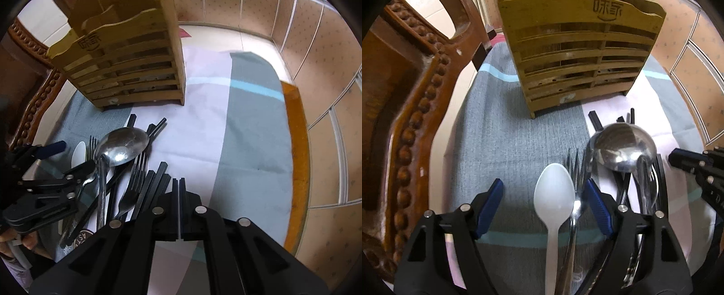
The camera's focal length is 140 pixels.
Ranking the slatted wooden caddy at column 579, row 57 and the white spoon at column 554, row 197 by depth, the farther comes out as the white spoon.
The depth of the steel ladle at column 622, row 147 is ten centimetres.
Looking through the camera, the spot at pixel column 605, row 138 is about eleven centimetres away.
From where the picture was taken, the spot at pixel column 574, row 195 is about eleven centimetres away.
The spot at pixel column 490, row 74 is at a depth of seventeen centimetres.
